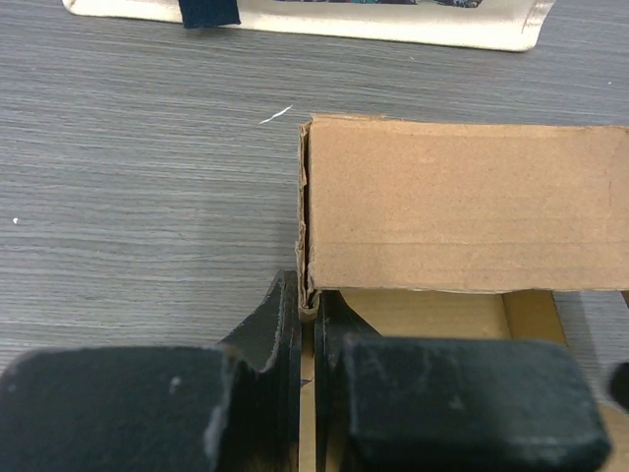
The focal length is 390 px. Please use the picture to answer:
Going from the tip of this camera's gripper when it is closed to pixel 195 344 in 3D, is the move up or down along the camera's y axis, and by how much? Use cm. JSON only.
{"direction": "down", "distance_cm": 3.5}

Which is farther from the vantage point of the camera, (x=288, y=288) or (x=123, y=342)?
(x=123, y=342)

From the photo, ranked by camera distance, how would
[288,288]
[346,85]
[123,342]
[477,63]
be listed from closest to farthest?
[288,288] → [123,342] → [346,85] → [477,63]

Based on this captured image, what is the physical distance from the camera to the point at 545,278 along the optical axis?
9.3 cm

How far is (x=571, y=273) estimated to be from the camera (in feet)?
0.306

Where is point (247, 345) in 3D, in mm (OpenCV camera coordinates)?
(-14, 22, 80)

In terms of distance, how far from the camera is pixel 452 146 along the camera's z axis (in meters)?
0.113

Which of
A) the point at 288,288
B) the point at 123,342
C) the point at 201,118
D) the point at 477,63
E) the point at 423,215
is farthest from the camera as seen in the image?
the point at 477,63

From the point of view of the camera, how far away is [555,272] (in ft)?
0.307

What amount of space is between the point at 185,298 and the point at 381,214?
0.445 ft

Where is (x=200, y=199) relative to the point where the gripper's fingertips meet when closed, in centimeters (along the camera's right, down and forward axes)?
(-6.2, -4.1, 7.2)

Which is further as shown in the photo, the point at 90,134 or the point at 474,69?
the point at 474,69

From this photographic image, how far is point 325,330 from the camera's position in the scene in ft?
0.293

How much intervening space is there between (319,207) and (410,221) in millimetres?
24

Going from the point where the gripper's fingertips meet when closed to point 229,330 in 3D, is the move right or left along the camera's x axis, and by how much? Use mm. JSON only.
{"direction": "left", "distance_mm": 40}

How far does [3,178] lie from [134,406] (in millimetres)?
247

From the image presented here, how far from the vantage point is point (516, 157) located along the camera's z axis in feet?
0.366

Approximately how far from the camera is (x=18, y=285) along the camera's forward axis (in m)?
0.193

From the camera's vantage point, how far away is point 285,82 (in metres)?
0.259

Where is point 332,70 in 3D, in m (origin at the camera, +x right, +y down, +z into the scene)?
(0.012, -0.117, 0.267)

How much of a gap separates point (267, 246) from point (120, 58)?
6.50 inches

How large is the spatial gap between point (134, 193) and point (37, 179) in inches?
2.14

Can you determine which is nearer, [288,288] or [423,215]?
[423,215]

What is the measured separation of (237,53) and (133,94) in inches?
2.94

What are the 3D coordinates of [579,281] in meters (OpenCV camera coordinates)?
(0.064, 0.011, 0.092)

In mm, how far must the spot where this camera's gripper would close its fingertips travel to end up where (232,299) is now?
67

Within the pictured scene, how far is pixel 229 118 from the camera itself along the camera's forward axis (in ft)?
0.801
